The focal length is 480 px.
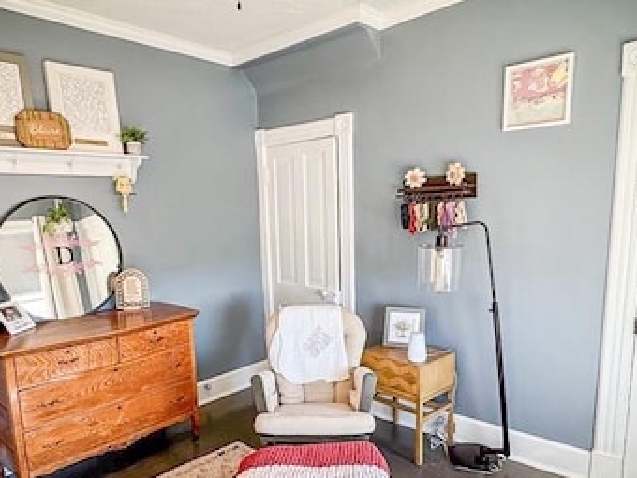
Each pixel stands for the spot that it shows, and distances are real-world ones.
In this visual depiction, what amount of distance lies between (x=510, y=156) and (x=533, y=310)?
0.85m

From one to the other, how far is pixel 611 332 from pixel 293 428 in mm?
1683

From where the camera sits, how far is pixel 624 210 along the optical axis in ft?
7.81

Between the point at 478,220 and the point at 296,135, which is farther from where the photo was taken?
the point at 296,135

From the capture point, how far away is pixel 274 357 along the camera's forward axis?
2.81 m

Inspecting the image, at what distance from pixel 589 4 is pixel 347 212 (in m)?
1.71

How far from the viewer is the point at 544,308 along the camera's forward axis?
2637 mm

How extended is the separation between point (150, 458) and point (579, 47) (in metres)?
3.21

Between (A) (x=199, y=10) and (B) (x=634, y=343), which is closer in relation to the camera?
(B) (x=634, y=343)

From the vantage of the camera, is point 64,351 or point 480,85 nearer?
point 64,351

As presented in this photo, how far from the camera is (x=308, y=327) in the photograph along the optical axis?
2851 millimetres

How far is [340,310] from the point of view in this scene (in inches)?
115

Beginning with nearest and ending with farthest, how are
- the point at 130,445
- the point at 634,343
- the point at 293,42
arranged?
the point at 634,343 < the point at 130,445 < the point at 293,42

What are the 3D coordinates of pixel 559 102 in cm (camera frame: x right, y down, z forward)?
(120, -66, 256)

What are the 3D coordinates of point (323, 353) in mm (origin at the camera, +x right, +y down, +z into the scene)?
(25, 699, 2811)

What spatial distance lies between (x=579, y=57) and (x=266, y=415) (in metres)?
2.38

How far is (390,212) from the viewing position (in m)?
3.24

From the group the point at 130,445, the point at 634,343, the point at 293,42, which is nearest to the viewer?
the point at 634,343

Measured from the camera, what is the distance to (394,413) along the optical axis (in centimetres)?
313

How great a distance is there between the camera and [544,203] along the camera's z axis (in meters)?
2.63

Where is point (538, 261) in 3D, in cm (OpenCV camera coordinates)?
(118, 14, 265)

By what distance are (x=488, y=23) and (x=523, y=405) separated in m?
2.12

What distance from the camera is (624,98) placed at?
93.5 inches
